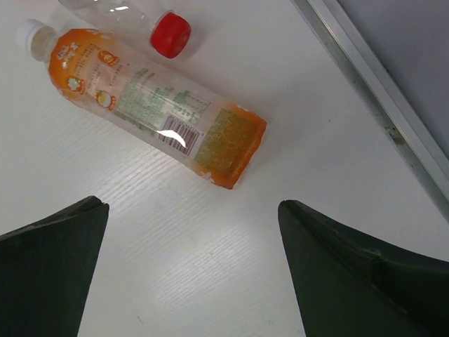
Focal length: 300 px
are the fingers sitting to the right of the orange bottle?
Yes.
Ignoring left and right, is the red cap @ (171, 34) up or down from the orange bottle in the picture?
Up.
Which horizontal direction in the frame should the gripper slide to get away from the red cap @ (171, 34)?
Right.
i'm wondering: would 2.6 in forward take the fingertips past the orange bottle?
No.
